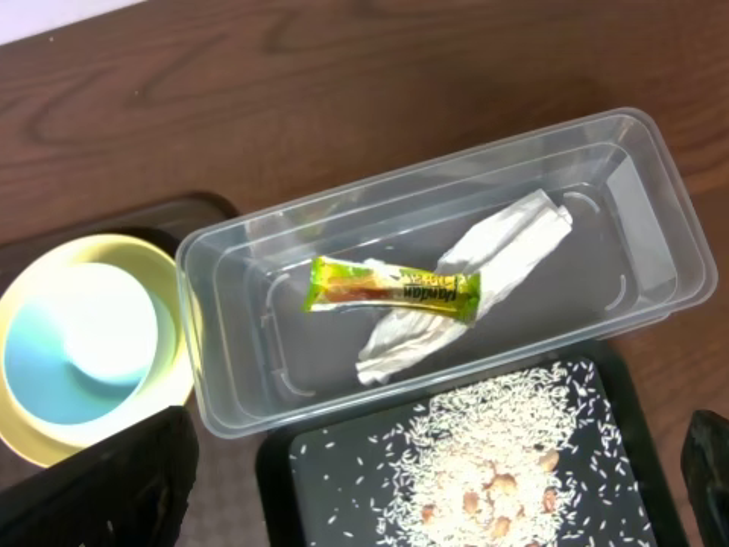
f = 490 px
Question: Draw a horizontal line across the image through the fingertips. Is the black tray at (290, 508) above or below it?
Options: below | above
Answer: below

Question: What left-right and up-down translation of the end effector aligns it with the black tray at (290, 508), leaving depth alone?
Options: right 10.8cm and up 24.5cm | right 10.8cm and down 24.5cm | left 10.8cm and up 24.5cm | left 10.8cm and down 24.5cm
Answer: left 10.8cm and down 24.5cm

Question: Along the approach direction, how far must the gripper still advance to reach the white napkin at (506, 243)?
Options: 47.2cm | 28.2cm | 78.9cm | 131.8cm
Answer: 28.2cm

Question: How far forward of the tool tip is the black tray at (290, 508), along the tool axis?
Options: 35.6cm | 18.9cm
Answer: 18.9cm

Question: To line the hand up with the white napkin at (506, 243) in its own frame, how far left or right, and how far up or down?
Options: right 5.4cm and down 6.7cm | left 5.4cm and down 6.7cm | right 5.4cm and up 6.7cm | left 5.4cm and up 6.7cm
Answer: right 5.4cm and down 6.7cm

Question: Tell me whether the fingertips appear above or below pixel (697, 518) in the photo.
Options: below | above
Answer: above

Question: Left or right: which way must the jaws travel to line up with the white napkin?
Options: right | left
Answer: right

